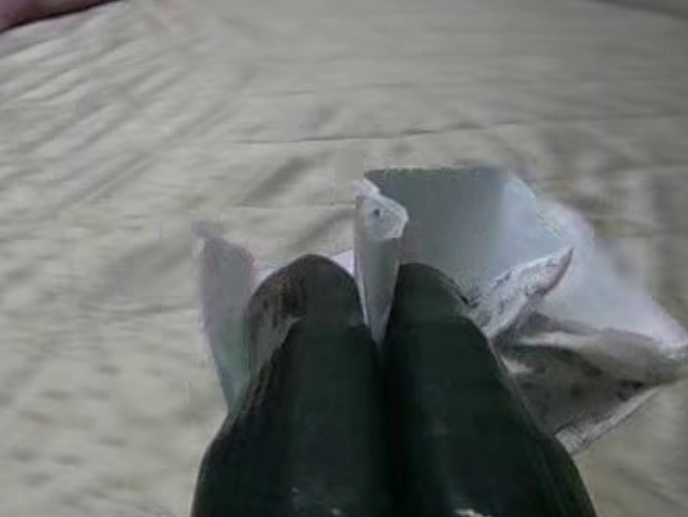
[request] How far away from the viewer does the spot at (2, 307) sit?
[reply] about 338 mm
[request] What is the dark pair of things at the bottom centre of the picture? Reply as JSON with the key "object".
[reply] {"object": "gripper fingers"}
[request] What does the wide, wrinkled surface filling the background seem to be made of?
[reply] Cream-coloured fabric
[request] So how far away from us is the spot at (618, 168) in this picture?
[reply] about 599 mm
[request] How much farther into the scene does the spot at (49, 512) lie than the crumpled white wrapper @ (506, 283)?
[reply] about 134 mm
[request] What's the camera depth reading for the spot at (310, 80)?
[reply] about 677 mm
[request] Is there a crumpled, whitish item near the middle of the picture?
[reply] Yes, there is a crumpled whitish item near the middle.
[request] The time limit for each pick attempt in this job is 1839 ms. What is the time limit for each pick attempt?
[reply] 1839 ms
